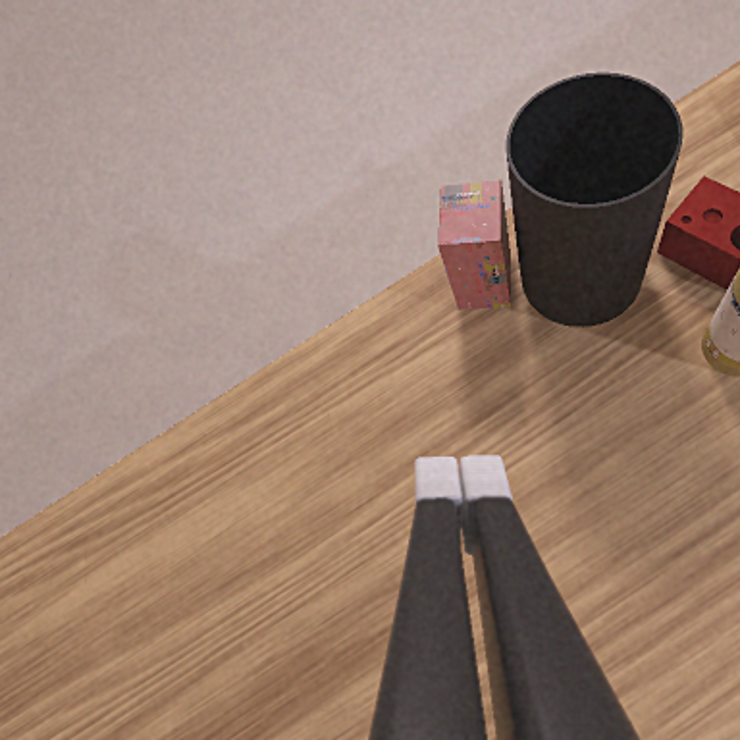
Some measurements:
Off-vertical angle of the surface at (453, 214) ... 90°
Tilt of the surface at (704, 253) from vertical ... 1°
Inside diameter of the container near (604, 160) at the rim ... 0.101 metres
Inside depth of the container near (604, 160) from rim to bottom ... 0.161 metres
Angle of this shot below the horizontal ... 62°
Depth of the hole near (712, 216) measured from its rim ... 0.004 metres
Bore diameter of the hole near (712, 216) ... 0.014 metres
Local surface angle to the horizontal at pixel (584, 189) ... 89°
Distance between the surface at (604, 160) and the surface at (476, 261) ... 0.124 metres
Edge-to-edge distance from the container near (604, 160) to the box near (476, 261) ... 0.008 metres
